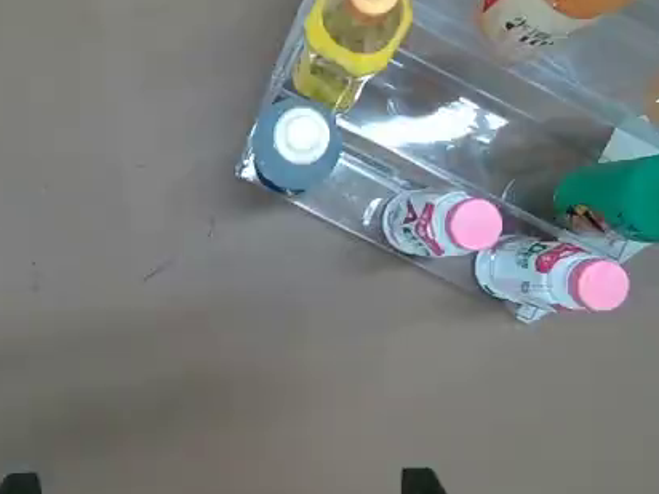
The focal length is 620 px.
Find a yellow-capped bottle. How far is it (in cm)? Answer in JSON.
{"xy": [360, 16], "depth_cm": 34.7}
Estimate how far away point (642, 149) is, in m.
0.535
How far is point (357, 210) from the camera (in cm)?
65.4
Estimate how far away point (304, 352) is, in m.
0.666
